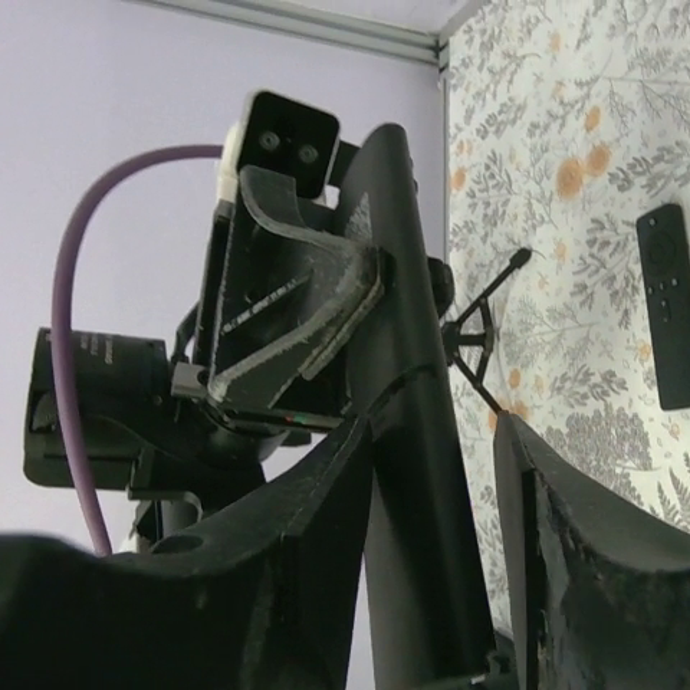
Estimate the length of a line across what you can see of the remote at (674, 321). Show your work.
Real size ~ 14.8 cm
Edges: (658, 209), (686, 406)
Size in the image = sqrt((686 - 658)**2 + (406 - 209)**2) = 199 px
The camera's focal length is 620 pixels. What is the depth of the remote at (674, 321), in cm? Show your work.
Depth = focal length * real size / size in the image = 620 * 14.8 / 199 = 46.1 cm
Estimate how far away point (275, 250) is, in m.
0.221
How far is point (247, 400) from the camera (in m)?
0.205
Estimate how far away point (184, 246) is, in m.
0.748
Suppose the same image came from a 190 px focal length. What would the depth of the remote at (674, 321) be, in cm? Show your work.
Depth = focal length * real size / size in the image = 190 * 14.8 / 199 = 14.1 cm
